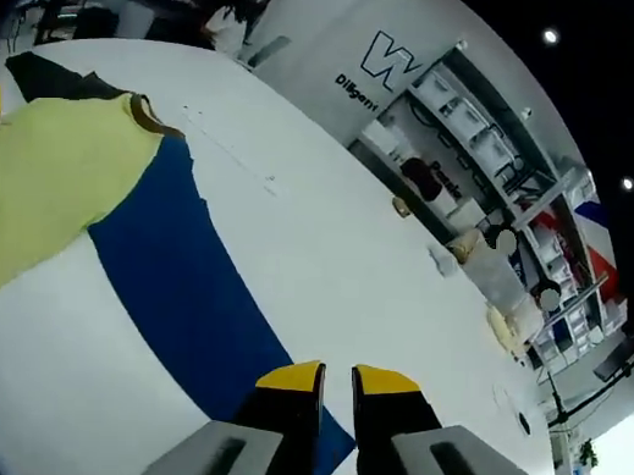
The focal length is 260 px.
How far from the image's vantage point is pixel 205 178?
12.62 inches

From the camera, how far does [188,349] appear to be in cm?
17.4

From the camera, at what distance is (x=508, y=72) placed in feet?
5.420

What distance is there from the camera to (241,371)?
0.190 metres

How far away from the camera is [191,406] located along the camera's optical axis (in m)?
0.144

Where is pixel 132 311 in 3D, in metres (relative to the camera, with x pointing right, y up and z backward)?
(-0.146, -0.057, -0.160)

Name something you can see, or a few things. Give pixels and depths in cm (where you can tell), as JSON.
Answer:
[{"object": "blue panel", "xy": [186, 296], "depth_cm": 20.4}, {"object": "garment", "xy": [39, 180]}]

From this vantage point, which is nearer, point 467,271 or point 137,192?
point 137,192

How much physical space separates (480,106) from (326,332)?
2677 millimetres

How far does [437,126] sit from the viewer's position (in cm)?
216.9

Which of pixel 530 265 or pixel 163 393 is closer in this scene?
pixel 163 393

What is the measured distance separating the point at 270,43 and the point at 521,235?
304.5 cm

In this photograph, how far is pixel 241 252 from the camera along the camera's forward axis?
0.283 meters

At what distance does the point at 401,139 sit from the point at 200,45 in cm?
175.4

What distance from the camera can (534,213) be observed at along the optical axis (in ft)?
5.377

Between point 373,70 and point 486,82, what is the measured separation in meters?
1.096

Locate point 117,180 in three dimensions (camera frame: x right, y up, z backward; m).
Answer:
(-0.217, 0.064, -0.214)
